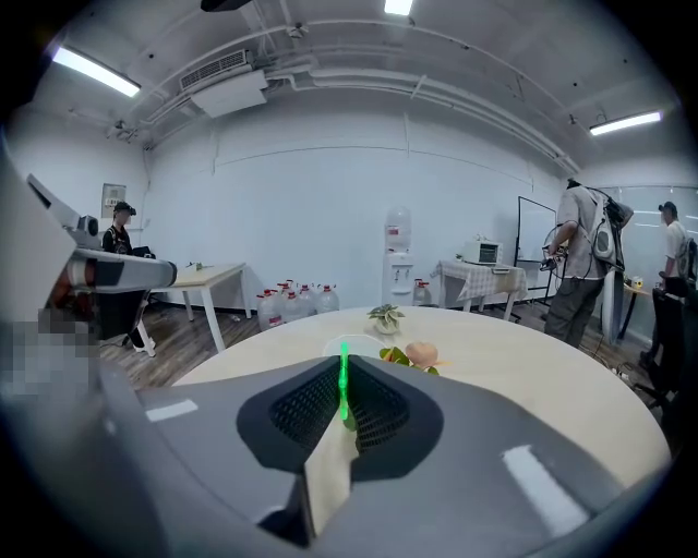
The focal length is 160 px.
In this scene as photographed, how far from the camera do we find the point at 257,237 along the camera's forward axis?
1.87 metres

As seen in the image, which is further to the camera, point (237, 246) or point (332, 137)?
point (237, 246)

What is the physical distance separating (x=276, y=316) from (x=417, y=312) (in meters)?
1.43

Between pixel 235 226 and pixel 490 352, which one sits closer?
pixel 490 352

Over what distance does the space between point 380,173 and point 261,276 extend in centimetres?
193.7

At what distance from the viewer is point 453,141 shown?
161.6 centimetres

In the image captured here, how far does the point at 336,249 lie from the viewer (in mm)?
1933

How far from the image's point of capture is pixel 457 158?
167.4 centimetres

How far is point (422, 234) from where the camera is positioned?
1907mm

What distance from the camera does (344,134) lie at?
1.62m

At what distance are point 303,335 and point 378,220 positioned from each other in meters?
1.72

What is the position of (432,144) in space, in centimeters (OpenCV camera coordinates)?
(108.1, -169.5, 163.9)

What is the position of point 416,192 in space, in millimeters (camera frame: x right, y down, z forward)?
(823, -1020, 1787)

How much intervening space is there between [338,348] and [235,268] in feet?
5.94

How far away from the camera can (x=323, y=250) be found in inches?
76.03

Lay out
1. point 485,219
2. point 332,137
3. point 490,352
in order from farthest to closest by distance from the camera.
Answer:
point 485,219
point 332,137
point 490,352

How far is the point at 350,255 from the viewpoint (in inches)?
76.90
